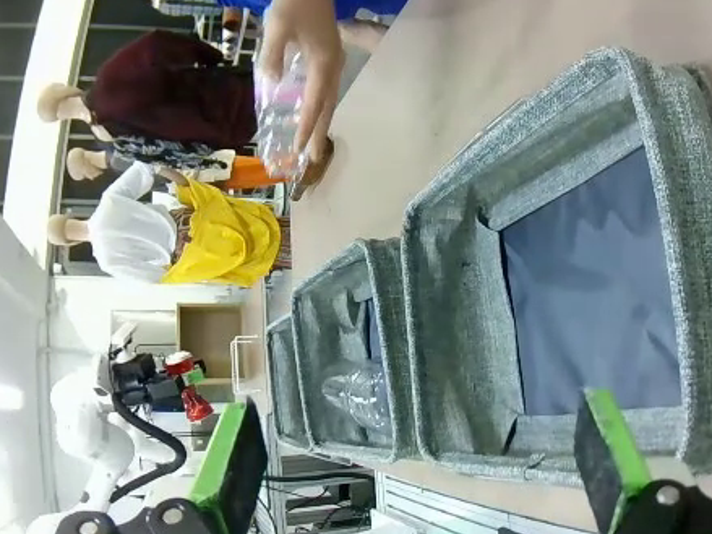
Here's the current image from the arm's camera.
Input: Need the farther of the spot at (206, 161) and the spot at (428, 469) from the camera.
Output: The spot at (206, 161), I'd say.
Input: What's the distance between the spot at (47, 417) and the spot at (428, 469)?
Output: They're about 5.458 m apart.
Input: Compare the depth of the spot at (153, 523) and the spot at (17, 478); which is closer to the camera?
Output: The spot at (153, 523), I think.
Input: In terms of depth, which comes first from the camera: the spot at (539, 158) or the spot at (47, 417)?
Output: It looks like the spot at (539, 158) is nearer.
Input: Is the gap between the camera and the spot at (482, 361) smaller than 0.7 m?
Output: Yes
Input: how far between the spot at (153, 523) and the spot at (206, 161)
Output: The distance is about 2.371 m.
